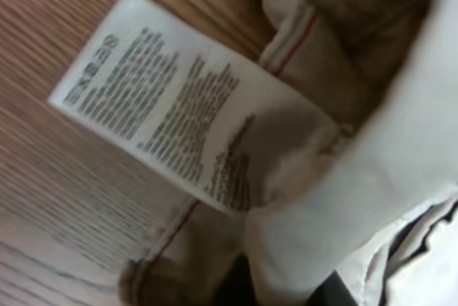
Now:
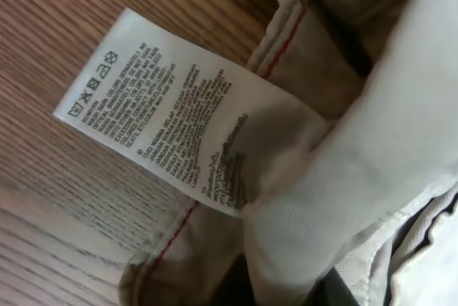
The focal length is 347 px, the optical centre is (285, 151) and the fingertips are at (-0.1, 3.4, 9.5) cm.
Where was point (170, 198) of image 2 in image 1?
[152, 217]
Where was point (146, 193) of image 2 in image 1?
[129, 214]
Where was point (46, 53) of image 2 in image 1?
[28, 77]
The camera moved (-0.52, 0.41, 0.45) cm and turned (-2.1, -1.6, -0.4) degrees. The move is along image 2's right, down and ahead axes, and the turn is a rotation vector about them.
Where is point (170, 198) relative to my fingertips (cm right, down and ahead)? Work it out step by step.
In image 1: (152, 217)
Lens distortion: small
Corrected for the turn = (152, 217) rotated by (2.1, 1.6, 0.4) degrees = (163, 202)
Shift in x = 163 - 170 = -7 px, too small to triangulate
Estimated depth ≈ 20.0 cm
Right of the camera = (x - centre x) * depth / focal length = (170 - 285) * 20.0 / 347 = -6.6 cm
Down from the camera = (y - centre y) * depth / focal length = (198 - 151) * 20.0 / 347 = 2.7 cm
Offset = (right, down, depth) - fingertips = (-6.6, 2.7, 20.0) - (-0.1, 3.4, 9.5) = (-6.5, -0.7, 10.5) cm
Between the fingers? no
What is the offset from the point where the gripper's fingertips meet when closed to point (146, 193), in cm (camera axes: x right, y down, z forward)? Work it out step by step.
In image 1: (129, 214)
Lens distortion: small
Corrected for the turn = (129, 214) rotated by (2.1, 1.6, 0.4) degrees = (141, 199)
Shift in y = 199 - 193 = 6 px, too small to triangulate
Estimated depth ≈ 19.7 cm
Right of the camera = (x - centre x) * depth / focal length = (146 - 285) * 19.7 / 347 = -7.9 cm
Down from the camera = (y - centre y) * depth / focal length = (193 - 151) * 19.7 / 347 = 2.4 cm
Offset = (right, down, depth) - fingertips = (-7.9, 2.4, 19.7) - (-0.1, 3.4, 9.5) = (-7.8, -1.0, 10.2) cm
Between the fingers? no
